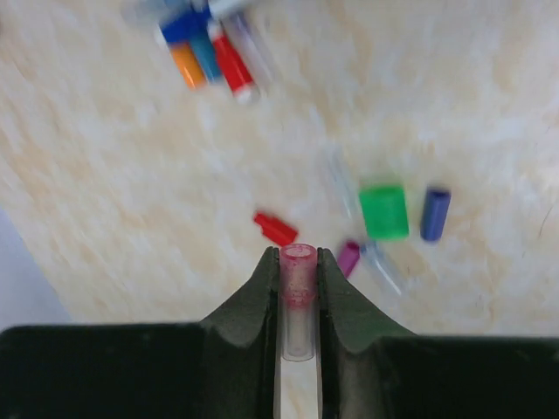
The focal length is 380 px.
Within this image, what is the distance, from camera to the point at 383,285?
25.6 centimetres

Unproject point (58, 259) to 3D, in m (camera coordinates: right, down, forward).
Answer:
(-0.260, 0.059, 0.456)

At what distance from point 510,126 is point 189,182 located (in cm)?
21.9

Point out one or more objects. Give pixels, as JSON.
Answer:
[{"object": "clear pen cap", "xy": [300, 284]}]

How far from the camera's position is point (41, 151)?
1.206 ft

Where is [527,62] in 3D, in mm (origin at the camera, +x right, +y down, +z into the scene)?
(112, -67, 163)

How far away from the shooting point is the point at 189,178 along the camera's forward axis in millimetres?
295

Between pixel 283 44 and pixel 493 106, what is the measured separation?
116 mm

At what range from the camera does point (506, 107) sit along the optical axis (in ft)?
0.574

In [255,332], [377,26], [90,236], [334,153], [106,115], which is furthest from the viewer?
[90,236]

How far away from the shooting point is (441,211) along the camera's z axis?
205mm

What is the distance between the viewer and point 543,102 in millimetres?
167

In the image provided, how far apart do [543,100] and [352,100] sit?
9.2 centimetres

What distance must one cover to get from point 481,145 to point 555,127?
3.2cm

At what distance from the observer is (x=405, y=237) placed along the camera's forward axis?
0.721ft

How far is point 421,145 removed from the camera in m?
0.202

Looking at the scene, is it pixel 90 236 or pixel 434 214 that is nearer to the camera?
pixel 434 214

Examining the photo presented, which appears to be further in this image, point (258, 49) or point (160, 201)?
point (160, 201)
